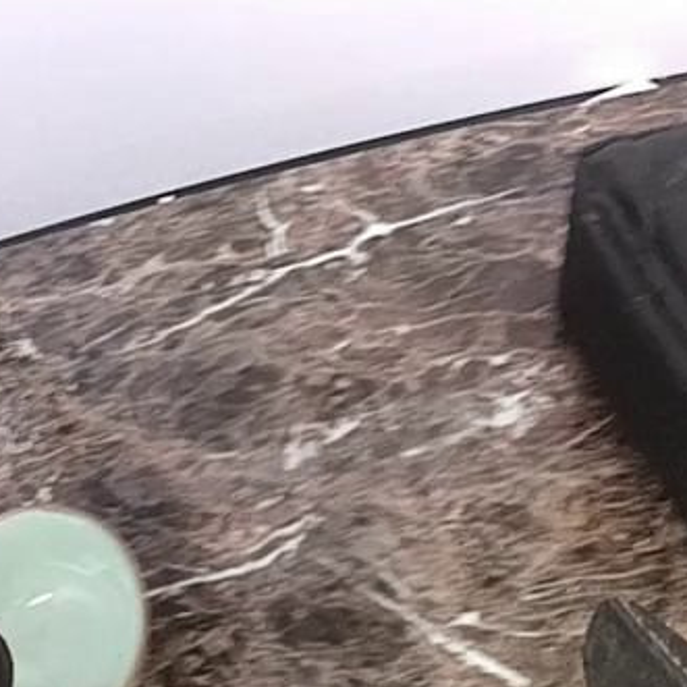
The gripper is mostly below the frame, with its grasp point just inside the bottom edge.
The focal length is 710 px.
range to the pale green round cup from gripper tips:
0.26 metres.
